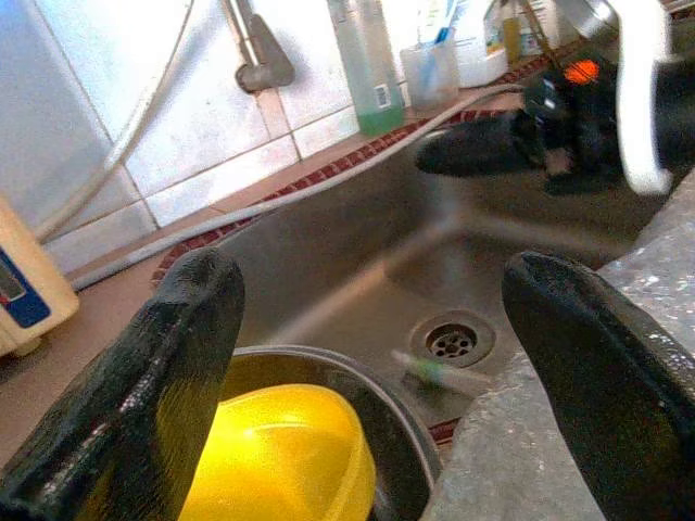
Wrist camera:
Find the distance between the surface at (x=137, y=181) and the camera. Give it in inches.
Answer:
16.9
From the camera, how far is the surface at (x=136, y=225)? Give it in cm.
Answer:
43.5
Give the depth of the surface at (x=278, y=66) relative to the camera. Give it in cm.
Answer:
43.0
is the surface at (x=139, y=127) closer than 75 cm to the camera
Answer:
yes
